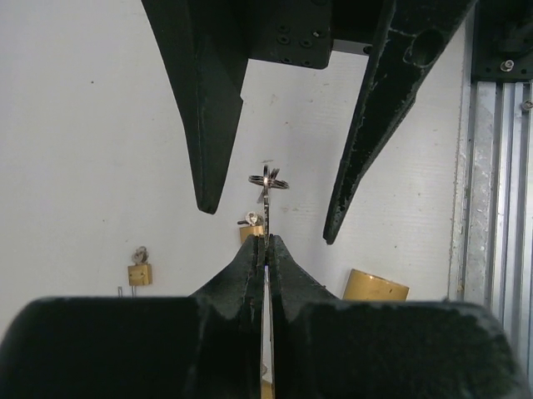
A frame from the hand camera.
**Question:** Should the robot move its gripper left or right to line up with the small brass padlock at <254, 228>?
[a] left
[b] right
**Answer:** a

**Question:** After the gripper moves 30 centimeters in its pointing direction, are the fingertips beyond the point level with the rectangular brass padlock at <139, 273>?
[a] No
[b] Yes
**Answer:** b

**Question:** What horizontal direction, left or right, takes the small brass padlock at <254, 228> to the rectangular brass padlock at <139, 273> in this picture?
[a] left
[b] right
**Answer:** a

